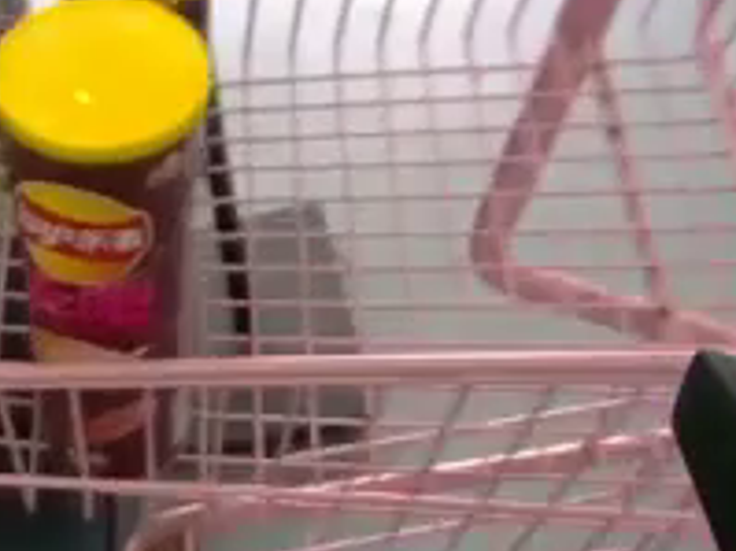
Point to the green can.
Not found.
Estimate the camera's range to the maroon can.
37.0 cm.
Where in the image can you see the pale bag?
No pale bag visible.
